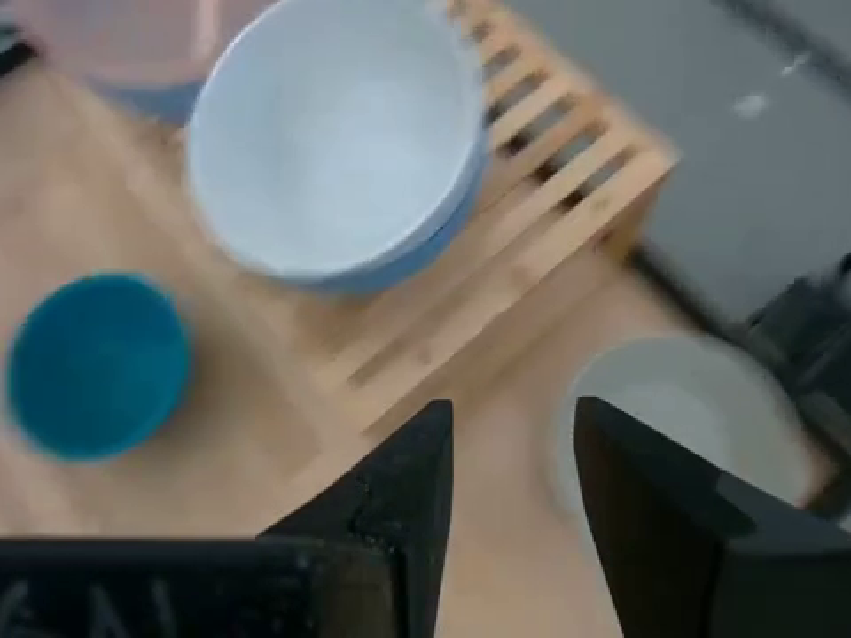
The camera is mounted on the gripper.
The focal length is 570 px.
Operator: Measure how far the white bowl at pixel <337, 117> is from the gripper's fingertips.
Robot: 25.5 cm
